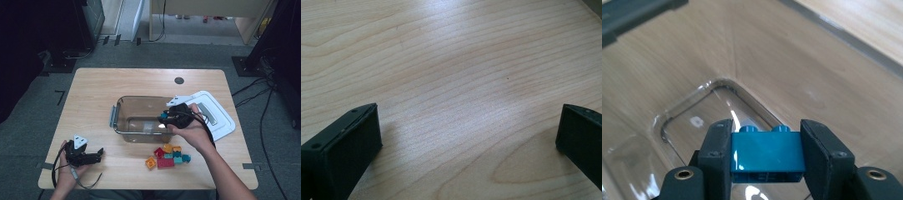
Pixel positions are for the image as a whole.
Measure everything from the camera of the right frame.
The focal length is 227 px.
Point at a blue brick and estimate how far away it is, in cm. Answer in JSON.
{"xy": [767, 156], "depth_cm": 9.8}
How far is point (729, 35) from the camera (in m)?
0.332
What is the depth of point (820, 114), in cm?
26.2
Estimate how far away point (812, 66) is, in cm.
29.7
